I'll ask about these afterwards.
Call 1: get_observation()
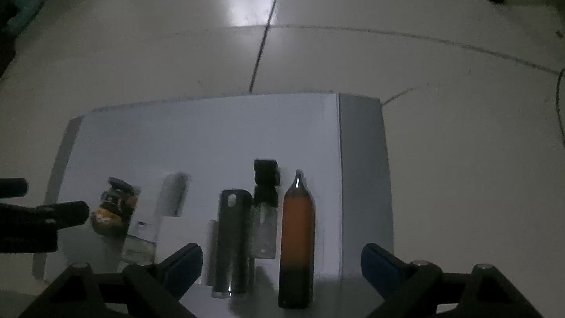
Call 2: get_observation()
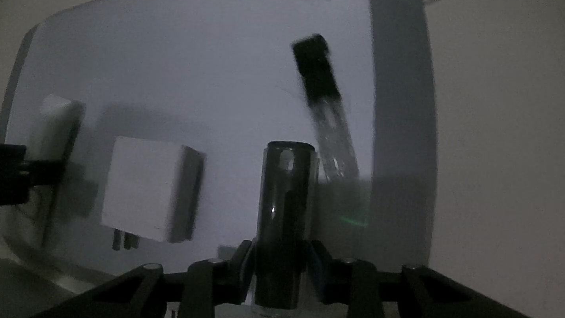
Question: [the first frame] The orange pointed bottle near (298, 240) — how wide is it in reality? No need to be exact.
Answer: Looks like 3 centimetres.

